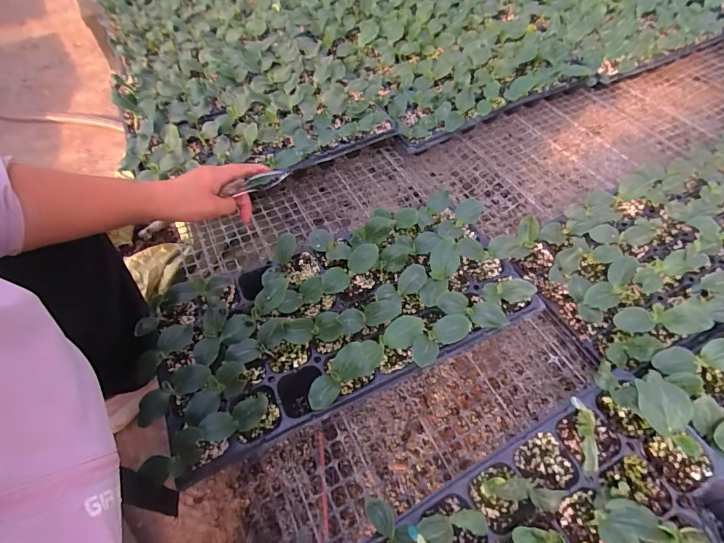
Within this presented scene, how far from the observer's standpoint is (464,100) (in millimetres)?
831

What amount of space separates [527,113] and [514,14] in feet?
1.466

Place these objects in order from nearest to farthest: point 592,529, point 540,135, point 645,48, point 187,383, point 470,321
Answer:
point 592,529 < point 187,383 < point 470,321 < point 540,135 < point 645,48

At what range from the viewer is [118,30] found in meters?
1.013

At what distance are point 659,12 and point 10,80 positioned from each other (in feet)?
7.011

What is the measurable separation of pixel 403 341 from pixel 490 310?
121mm

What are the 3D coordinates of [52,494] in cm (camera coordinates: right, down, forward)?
(-16.4, 11.8, 20.5)

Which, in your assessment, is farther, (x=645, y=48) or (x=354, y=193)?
(x=645, y=48)

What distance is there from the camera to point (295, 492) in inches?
17.55

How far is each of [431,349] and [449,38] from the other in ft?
2.718

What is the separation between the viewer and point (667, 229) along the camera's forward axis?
602 millimetres

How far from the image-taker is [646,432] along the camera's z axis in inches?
16.45

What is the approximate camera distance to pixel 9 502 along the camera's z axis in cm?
18.2

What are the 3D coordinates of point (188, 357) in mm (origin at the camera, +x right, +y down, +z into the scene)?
(-223, 111, 499)

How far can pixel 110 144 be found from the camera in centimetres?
121.7

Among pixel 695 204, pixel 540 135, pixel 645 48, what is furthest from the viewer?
pixel 645 48

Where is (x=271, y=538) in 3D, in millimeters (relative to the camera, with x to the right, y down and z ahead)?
(-136, 403, 585)

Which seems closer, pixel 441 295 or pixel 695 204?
pixel 441 295

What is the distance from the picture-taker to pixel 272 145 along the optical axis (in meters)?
0.735

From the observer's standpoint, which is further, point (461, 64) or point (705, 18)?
point (705, 18)

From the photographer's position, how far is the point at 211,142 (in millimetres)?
744

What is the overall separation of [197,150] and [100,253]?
0.325m

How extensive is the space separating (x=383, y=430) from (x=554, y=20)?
44.26 inches
